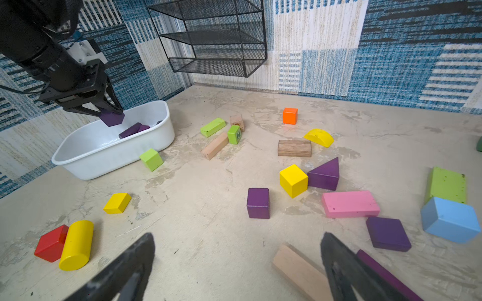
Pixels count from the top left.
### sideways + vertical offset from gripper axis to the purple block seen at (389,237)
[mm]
To center the purple block seen at (389,237) on the tool axis, the gripper moves 166 mm to the right and 78 mm down.

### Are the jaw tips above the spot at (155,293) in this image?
Yes.

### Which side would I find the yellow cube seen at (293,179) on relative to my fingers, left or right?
Right, I think.

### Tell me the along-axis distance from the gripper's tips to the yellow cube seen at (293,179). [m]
Estimated 0.142 m.

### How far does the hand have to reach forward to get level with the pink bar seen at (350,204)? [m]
The pink bar seen at (350,204) is 0.107 m ahead.

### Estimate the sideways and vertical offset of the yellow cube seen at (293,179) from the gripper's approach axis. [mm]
Aligning the claw with the yellow cube seen at (293,179) in the gripper frame takes 80 mm to the right and 59 mm down.

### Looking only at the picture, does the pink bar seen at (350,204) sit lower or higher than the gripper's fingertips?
In the picture, the pink bar seen at (350,204) appears higher than the gripper's fingertips.

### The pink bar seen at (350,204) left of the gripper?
no

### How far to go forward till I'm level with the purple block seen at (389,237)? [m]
I'd say 0.066 m.

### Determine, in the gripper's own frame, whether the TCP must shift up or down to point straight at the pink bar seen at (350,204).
For pointing at the pink bar seen at (350,204), the required vertical shift in the gripper's frame is down.

